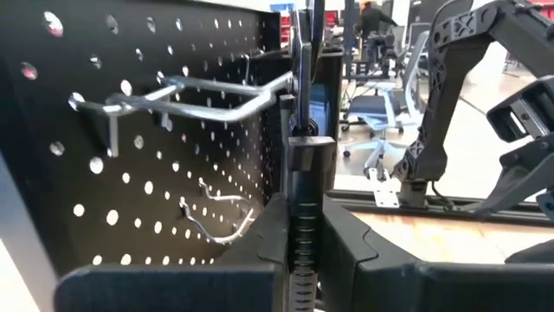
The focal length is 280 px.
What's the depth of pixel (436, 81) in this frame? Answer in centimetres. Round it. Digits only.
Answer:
50
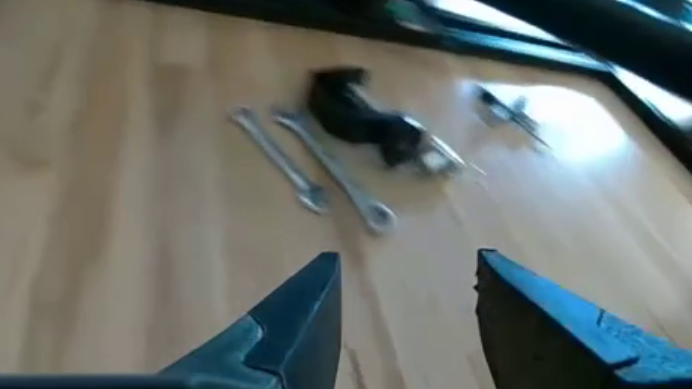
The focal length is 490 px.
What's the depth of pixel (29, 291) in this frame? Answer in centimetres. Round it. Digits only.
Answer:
23
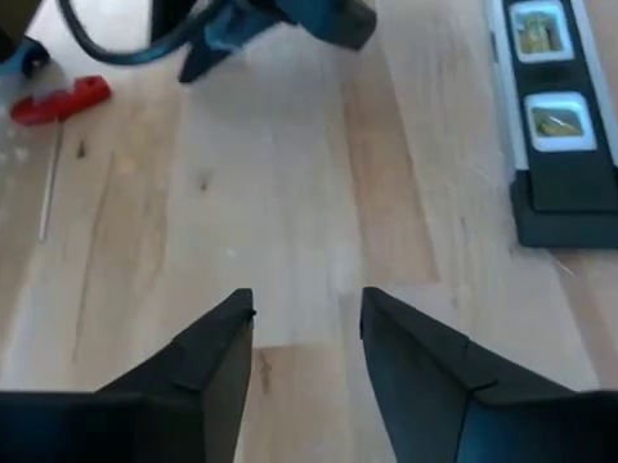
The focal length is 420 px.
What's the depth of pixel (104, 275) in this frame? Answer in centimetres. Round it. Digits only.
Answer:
21
